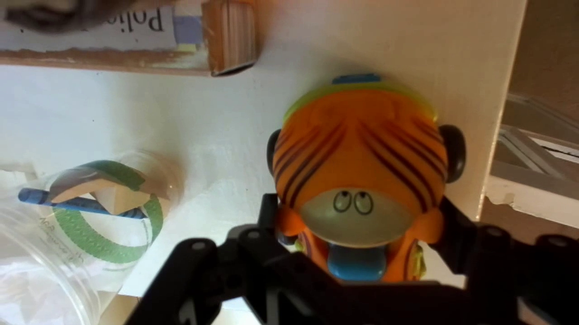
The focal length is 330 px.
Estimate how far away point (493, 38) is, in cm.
15.4
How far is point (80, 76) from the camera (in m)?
0.21
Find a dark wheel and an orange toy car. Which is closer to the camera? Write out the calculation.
Dark wheel: at (451, 133), depth ≈ 15.5 cm
Orange toy car: at (364, 159), depth ≈ 13.1 cm
Depths: 13.1 < 15.5
Answer: orange toy car
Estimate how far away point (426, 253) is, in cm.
20.7
